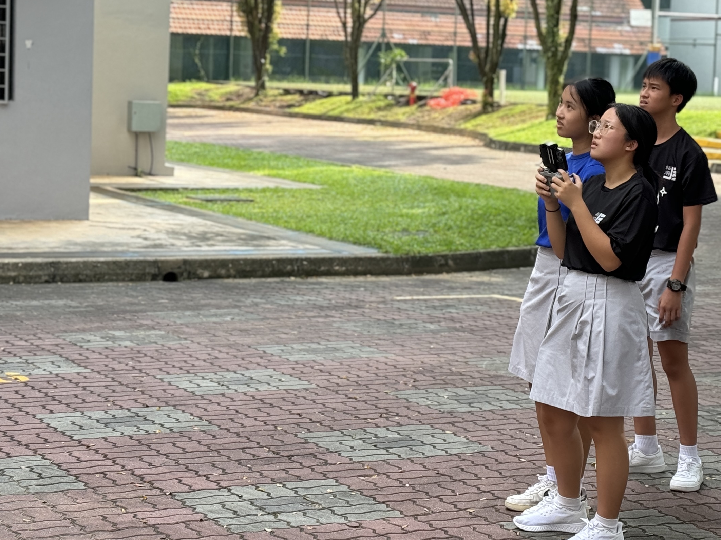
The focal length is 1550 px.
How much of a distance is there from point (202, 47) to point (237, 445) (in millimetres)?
51372

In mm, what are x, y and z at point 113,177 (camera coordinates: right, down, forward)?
(-3371, -1268, 21255)

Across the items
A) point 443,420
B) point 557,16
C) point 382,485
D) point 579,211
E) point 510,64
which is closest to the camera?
point 579,211

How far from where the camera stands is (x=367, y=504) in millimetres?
6150

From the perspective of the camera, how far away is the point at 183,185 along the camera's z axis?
794 inches

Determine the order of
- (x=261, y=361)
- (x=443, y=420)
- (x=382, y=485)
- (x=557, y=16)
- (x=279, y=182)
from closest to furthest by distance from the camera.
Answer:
(x=382, y=485), (x=443, y=420), (x=261, y=361), (x=279, y=182), (x=557, y=16)

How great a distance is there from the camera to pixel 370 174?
76.1 feet

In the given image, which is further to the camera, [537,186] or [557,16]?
[557,16]

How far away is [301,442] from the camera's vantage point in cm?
715

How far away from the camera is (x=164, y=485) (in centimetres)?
637

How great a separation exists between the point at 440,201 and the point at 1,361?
10.4 meters

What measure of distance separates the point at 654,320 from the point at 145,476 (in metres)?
2.22

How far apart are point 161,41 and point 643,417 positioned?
52.7ft

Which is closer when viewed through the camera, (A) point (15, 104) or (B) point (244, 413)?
(B) point (244, 413)

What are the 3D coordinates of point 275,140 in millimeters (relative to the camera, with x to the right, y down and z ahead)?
(-1841, -2807, 33444)

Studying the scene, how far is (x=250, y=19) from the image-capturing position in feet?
166

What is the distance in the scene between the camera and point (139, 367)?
8868 mm

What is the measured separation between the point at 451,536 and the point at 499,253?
8.68 meters

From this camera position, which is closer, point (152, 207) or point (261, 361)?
point (261, 361)

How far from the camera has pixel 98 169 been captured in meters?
21.5

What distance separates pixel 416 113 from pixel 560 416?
37380 mm

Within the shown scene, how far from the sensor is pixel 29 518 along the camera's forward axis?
5.85 metres

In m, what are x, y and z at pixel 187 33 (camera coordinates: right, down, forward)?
(-6.43, -8.79, 57.26)
